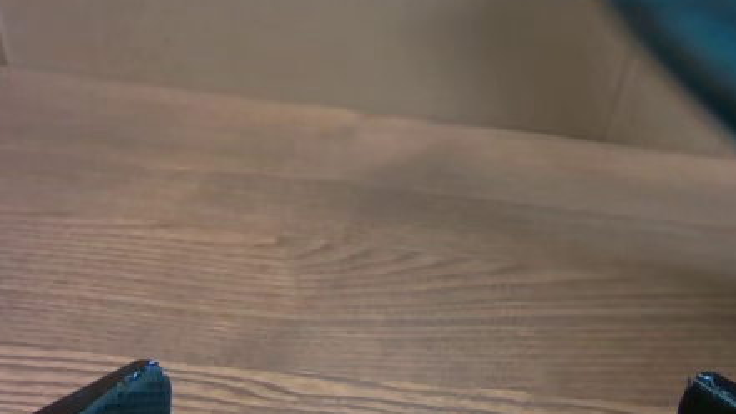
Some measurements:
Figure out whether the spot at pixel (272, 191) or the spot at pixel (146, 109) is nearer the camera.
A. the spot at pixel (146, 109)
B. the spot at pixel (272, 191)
B
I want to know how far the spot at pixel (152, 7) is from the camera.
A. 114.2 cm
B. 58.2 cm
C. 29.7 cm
B
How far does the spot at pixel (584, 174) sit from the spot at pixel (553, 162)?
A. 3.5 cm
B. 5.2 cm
A
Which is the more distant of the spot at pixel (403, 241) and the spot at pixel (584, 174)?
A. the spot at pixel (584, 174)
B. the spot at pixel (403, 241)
A
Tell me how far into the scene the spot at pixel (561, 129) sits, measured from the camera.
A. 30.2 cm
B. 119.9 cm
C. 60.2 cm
C
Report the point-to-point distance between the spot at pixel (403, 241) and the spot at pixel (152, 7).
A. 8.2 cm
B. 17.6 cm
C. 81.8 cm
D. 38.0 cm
D
